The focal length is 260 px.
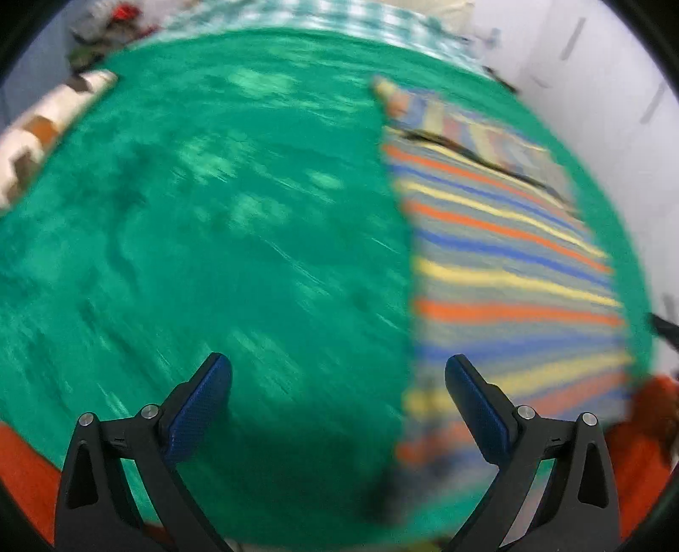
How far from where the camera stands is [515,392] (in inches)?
5.13

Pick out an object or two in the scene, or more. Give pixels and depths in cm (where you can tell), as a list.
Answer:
- striped knit garment (504, 271): 17.4 cm
- green bedspread (221, 237): 14.4 cm
- patchwork cushion (46, 127)

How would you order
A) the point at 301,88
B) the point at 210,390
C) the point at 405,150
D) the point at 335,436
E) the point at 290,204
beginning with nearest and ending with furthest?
the point at 210,390, the point at 335,436, the point at 290,204, the point at 405,150, the point at 301,88

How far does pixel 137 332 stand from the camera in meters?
0.107

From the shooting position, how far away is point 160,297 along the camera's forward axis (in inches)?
4.70

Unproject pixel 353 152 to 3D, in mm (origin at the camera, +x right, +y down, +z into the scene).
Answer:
(15, -109, 207)

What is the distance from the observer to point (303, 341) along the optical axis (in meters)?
0.126

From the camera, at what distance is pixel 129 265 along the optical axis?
0.123m

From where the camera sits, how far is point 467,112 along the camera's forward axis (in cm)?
34.1

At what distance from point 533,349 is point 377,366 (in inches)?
5.01

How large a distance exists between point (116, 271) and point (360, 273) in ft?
0.500

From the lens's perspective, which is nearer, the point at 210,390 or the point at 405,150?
the point at 210,390

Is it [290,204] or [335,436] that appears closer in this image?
[335,436]

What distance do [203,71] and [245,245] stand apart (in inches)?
14.04

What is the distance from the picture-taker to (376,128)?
0.238 m

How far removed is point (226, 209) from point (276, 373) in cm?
10.5

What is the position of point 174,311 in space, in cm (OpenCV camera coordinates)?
(-8.5, 1.7, 11.8)

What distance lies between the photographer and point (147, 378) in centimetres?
9.8
